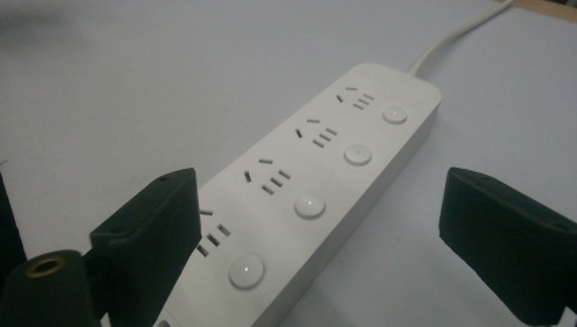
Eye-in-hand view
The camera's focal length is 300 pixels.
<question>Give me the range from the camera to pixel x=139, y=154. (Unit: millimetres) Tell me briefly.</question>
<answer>About 212 mm from the camera.</answer>
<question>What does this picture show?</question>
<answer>A white power strip with a row of outlets and round buttons lies on a pale surface, between two dark gripper fingers.</answer>
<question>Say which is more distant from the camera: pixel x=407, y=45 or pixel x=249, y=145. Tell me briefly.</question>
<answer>Pixel x=407, y=45 is further.</answer>
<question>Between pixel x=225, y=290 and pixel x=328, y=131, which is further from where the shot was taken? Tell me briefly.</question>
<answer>Pixel x=328, y=131.</answer>
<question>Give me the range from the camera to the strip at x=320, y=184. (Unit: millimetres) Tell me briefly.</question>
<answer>The strip at x=320, y=184 sits about 152 mm away.</answer>
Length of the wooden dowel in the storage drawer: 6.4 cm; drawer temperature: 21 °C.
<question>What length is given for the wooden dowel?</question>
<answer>6.4 cm</answer>
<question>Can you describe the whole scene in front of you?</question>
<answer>A white power strip lies diagonally across a pale, plain surface, with a round white button beside each visible set of outlet slots. Its white cord runs from the far end towards the upper right. Your dark gripper fingers reach in from the left and right sides.</answer>
